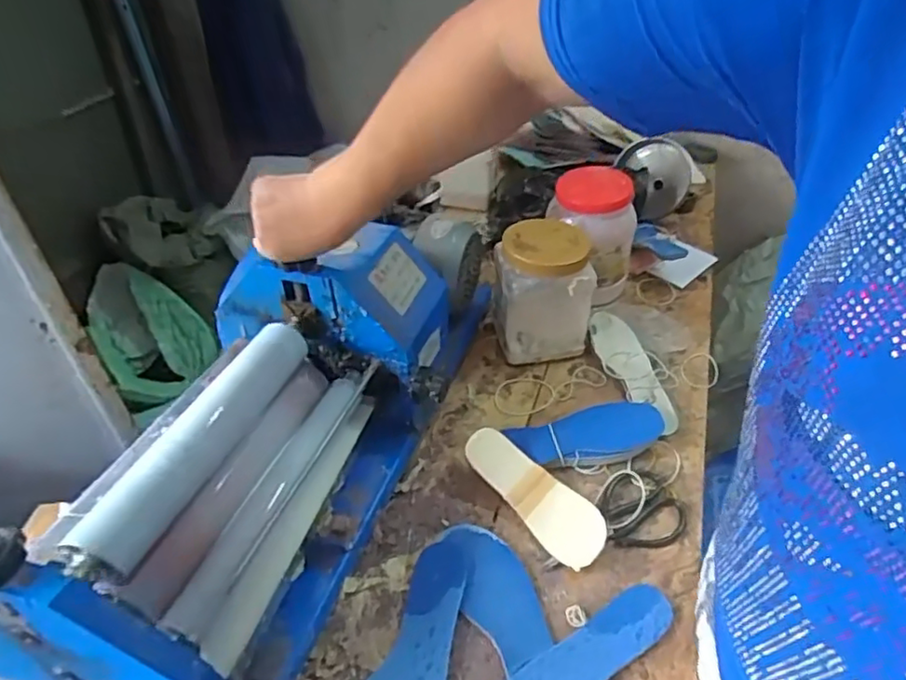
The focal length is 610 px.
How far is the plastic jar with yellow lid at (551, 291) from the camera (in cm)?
87.3
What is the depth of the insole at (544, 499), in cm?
68.6
